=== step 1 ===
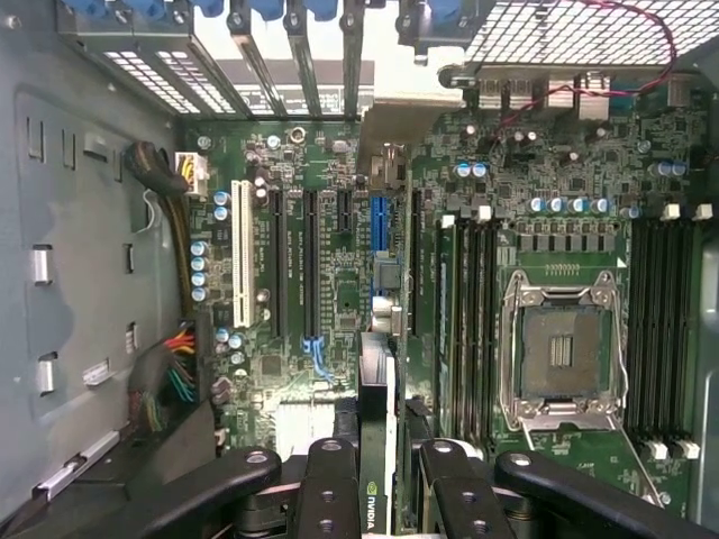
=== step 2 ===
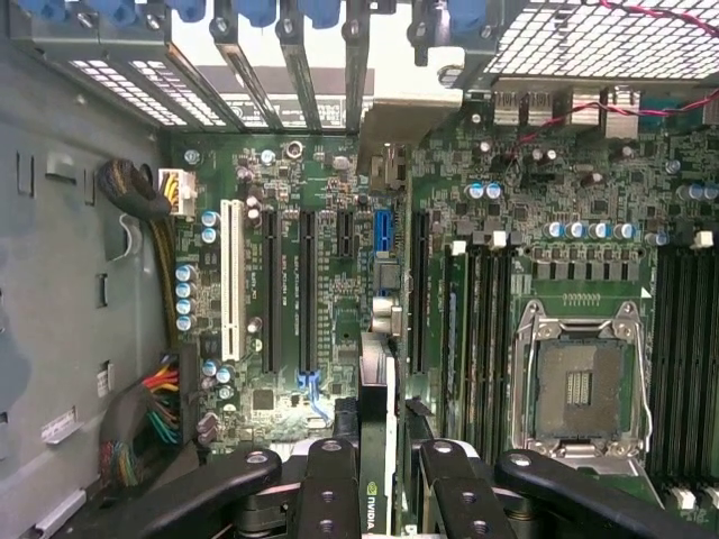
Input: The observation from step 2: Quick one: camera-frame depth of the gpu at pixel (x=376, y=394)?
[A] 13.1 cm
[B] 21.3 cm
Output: [A]
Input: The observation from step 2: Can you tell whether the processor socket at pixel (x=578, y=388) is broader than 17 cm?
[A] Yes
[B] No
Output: [B]
